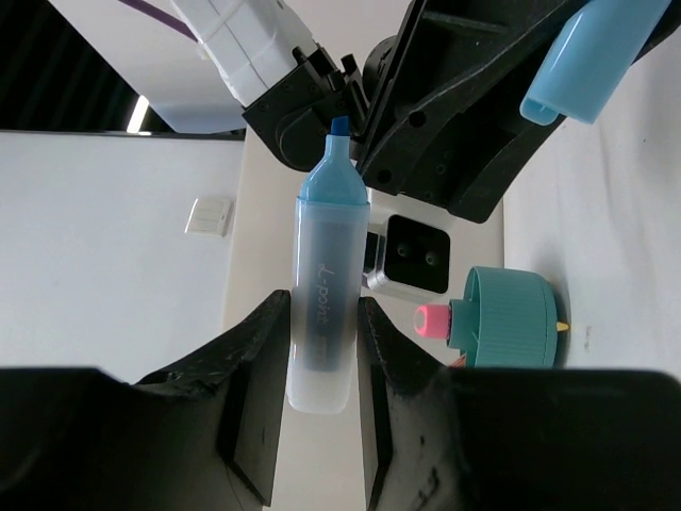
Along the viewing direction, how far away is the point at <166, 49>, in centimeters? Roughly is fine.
93
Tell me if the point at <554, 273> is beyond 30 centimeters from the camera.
yep
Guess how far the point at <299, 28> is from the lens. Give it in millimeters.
284
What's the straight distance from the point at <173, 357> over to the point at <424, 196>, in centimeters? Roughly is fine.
75
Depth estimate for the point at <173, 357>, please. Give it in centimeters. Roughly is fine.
83
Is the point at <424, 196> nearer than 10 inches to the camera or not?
yep
